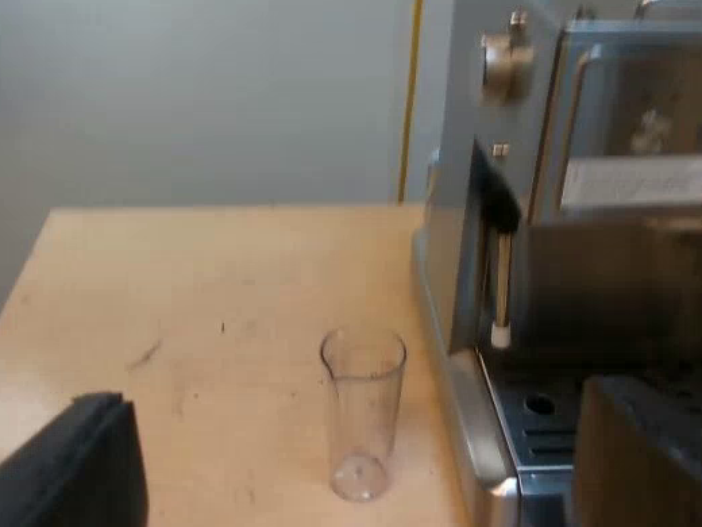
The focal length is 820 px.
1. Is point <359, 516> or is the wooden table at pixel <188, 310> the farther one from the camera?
That's the wooden table at pixel <188, 310>.
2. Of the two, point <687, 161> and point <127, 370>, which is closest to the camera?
The nearer one is point <687, 161>.
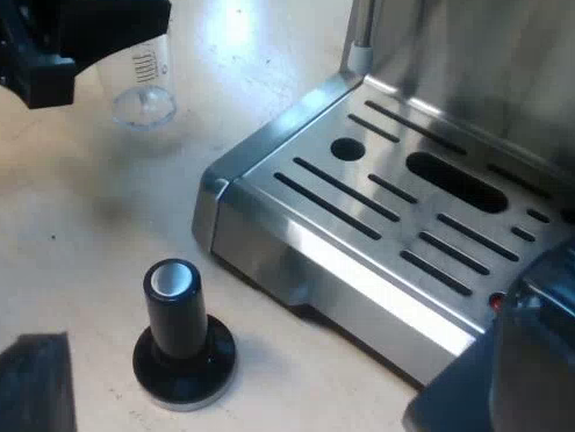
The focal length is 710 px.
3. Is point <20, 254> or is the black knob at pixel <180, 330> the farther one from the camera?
That's point <20, 254>.
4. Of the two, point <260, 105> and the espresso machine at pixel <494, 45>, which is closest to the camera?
The nearer one is the espresso machine at pixel <494, 45>.
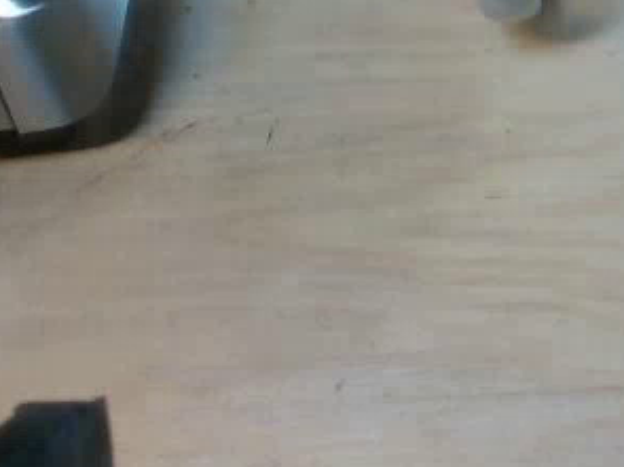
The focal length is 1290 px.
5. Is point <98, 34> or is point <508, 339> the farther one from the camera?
That's point <98, 34>.
